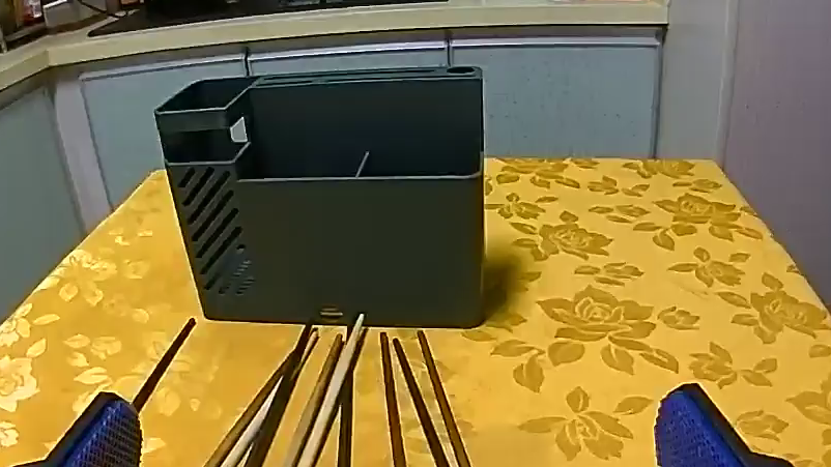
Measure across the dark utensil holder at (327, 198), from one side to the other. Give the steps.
Actual span ~ 17.0 cm
Edge pixels: (318, 74), (324, 321)
Span in the image = sqrt((324 - 318)**2 + (321 - 74)**2) = 247 px
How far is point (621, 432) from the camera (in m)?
0.334
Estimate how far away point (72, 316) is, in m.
0.475
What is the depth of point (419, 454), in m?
0.337
